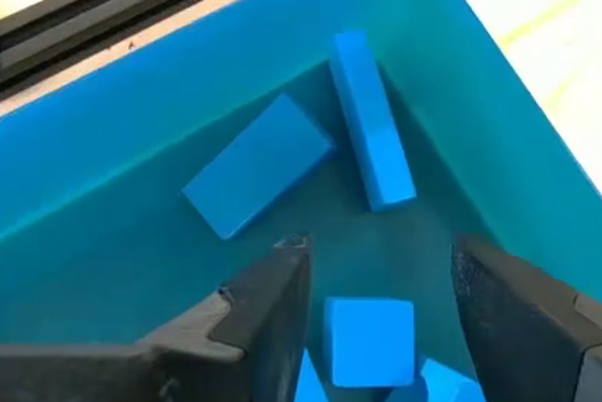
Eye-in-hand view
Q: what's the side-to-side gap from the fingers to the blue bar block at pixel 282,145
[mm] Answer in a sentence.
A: Measured sideways from the fingers, the position of the blue bar block at pixel 282,145 is 37 millimeters left.
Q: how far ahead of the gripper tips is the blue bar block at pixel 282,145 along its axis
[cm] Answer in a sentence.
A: Along the tool axis, the blue bar block at pixel 282,145 sits beyond the tool tip by 9 centimeters.
